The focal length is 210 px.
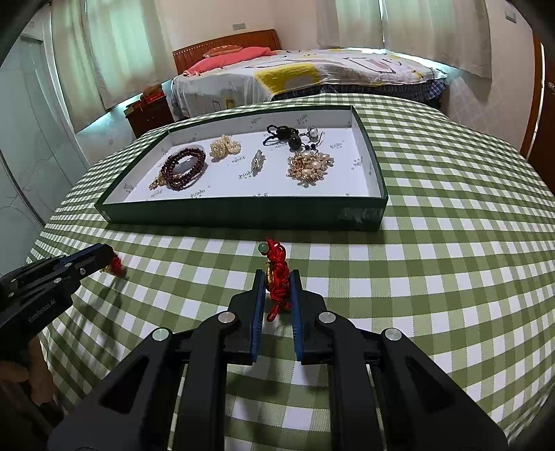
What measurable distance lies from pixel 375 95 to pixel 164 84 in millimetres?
2296

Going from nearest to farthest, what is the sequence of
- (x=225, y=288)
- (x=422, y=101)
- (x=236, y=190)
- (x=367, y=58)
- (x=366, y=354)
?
(x=366, y=354) → (x=225, y=288) → (x=236, y=190) → (x=367, y=58) → (x=422, y=101)

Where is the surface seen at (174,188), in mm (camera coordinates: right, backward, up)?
(-129, -245, 45)

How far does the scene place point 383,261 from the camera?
138 mm

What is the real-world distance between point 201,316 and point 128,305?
0.077m

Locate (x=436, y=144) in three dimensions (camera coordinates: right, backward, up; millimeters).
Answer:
(238, -237, 119)

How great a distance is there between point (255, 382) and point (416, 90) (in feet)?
4.399

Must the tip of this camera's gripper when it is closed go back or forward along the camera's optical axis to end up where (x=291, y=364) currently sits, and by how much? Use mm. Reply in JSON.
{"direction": "back", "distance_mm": 26}

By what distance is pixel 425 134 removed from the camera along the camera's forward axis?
0.257 m

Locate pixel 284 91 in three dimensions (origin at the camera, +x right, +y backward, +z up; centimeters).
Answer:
(2.2, -55.3, 39.8)

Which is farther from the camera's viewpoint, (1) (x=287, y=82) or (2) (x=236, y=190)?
(1) (x=287, y=82)

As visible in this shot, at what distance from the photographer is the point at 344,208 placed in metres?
0.143

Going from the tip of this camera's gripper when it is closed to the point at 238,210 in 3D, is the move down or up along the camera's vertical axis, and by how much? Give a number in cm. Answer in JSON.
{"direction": "up", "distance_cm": 4.7}

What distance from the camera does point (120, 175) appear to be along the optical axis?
0.811ft

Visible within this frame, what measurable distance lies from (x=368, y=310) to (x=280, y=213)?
0.092 meters

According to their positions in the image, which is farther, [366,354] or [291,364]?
[291,364]

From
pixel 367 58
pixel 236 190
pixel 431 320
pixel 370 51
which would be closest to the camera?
pixel 431 320

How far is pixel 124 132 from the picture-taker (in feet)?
5.971

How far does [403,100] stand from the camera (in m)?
0.415

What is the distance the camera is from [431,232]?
0.473 ft

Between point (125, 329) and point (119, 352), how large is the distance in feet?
0.071

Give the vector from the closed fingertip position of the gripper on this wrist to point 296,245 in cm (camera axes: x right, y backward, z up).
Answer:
(1.3, -3.1, 2.0)

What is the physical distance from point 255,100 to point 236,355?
2.047ft

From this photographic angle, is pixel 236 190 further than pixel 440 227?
Yes

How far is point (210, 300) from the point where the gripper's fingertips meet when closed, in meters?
0.052

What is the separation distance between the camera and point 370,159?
17.8cm

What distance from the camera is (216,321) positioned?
0.235 ft
